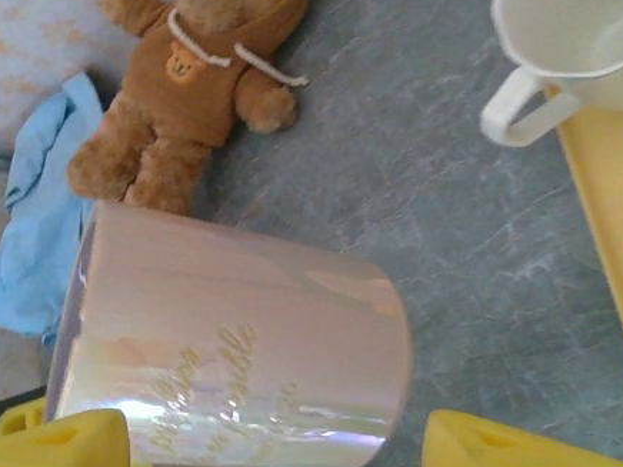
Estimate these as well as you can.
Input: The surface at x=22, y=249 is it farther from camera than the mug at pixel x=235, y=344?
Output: Yes
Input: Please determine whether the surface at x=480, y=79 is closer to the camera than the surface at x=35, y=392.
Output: No
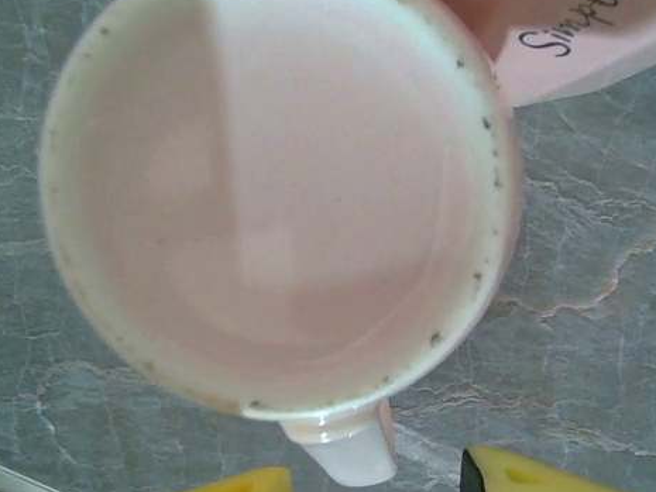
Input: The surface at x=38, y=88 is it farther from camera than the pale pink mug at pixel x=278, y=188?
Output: Yes
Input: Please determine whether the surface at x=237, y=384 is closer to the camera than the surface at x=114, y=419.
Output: Yes
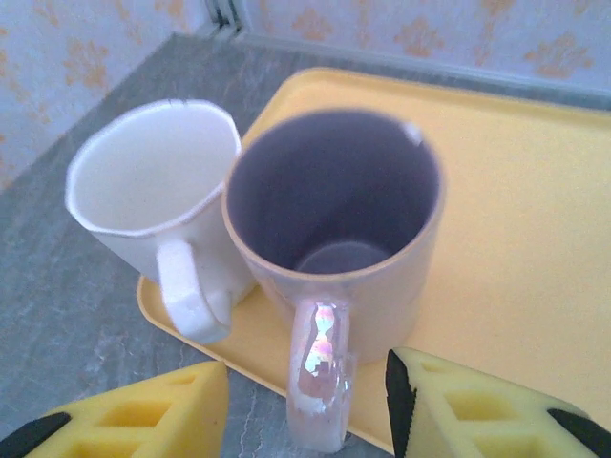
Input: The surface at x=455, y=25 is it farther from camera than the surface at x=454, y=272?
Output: Yes
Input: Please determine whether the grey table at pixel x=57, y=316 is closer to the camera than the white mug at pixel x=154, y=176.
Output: No
